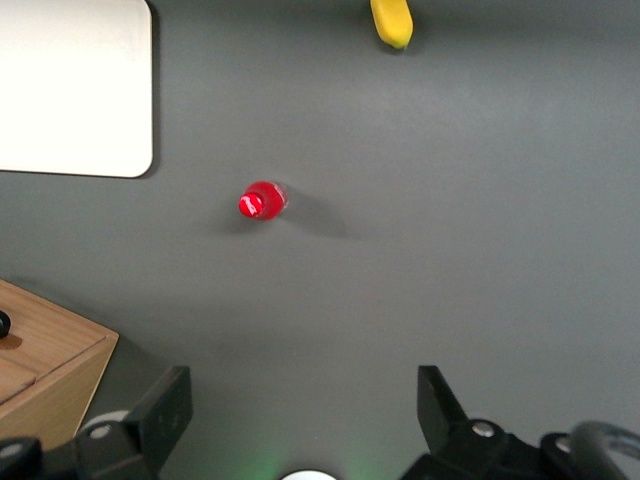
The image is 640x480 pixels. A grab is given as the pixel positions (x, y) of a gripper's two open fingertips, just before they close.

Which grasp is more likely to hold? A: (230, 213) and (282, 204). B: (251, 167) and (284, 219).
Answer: A

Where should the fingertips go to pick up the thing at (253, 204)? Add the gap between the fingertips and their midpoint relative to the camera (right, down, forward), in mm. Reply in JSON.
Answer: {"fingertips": [[256, 229], [265, 179]], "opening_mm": 65, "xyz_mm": [-82, -47, 498]}

